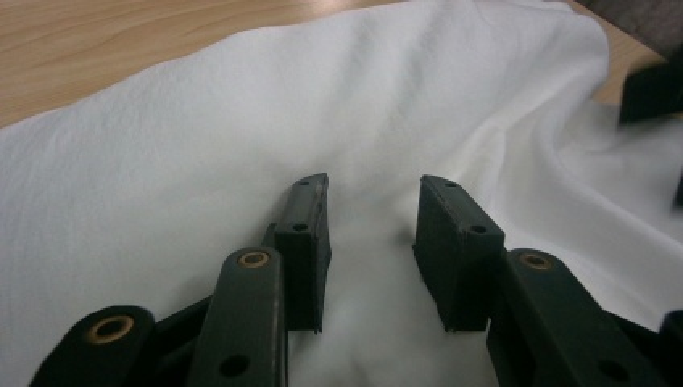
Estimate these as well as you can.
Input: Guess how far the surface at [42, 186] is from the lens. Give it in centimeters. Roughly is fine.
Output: 11
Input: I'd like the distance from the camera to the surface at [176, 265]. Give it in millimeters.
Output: 106
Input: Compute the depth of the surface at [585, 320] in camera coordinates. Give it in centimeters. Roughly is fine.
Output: 5
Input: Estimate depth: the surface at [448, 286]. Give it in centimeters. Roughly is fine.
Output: 8
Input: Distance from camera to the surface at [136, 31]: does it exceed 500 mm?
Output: No
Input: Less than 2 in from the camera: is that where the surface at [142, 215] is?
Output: No
